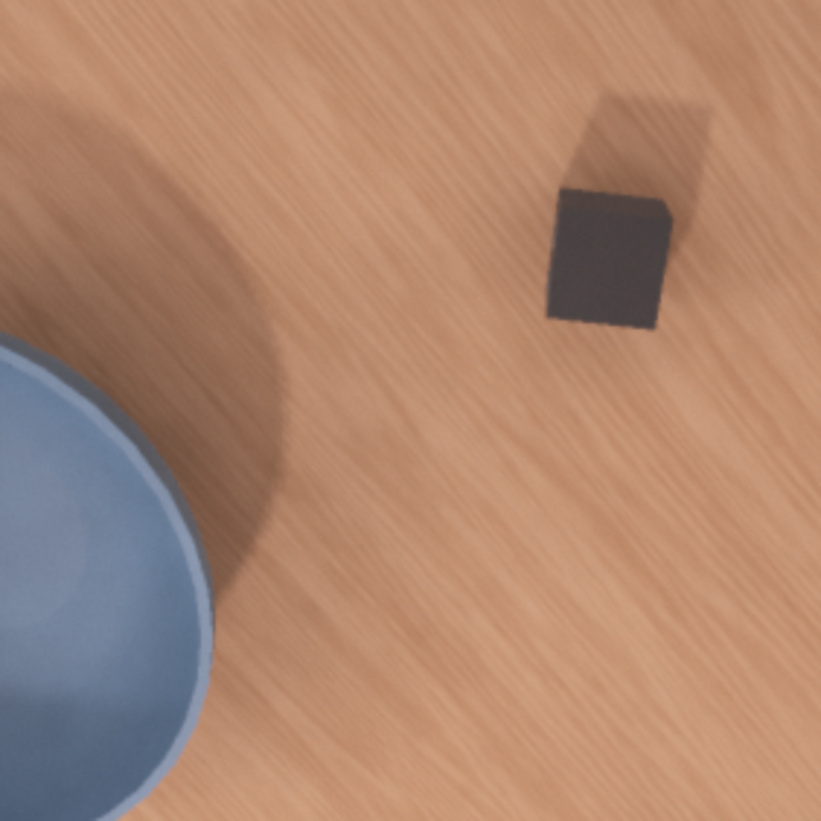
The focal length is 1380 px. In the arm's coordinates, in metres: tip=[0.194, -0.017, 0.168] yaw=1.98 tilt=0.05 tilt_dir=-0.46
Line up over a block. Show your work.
Block: at (607, 257)
Going straight down, the gripper lands at: (558, 227)
Gap right in the image ≈ 0.011 m
Gap up in the image ≈ -0.007 m
Image right, in the arm's axes = (cos(yaw), sin(yaw)) = (cos(1.98), sin(1.98)) = (-0.398, 0.917)
Image up, in the arm's axes = (-sin(yaw), cos(yaw)) = (-0.917, -0.398)
Move = gap right × image right + gap up × image up = 0.011 × (-0.398, 0.917) + (-0.007) × (-0.917, -0.398) = (0.002, 0.013) m
Target = tip + move = (0.194, -0.017) + (0.002, 0.013) = (0.196, -0.004) m
Length of the move = √(0.002² + 0.013²) = 0.013 m
Lined up before the move (within 0.02 m)? 0.013 < 0.02, so yes
